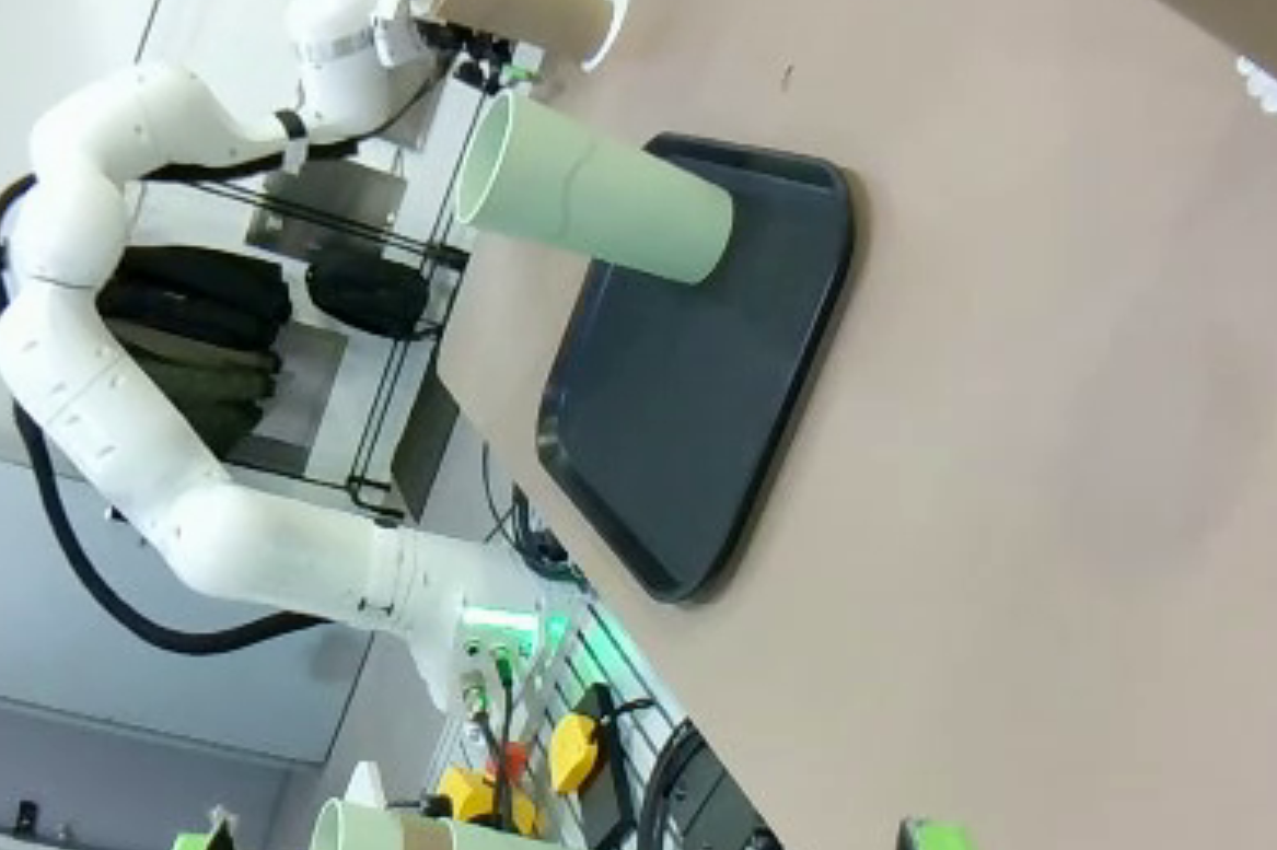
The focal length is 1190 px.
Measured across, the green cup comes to 6.8 cm.
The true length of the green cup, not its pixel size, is 17.5 cm.
